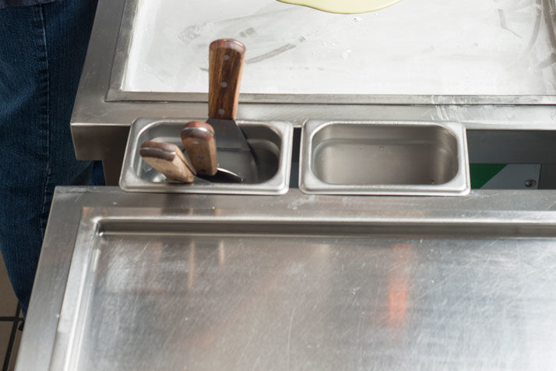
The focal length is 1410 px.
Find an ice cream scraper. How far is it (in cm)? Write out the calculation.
Location: (227, 107)
Opposite edges: (220, 39), (242, 178)
Span in the image = √((242 − 220)² + (178 − 39)²) = 141 px
Real span ≈ 14.8 cm
Depth = focal length × real span ÷ span in the image = 1410 × 14.8 ÷ 141 = 148.0 cm
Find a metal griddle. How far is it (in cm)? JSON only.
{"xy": [350, 53], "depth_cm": 164.5}
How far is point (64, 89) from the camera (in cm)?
184.4
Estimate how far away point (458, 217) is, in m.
1.430
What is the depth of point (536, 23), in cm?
166.5
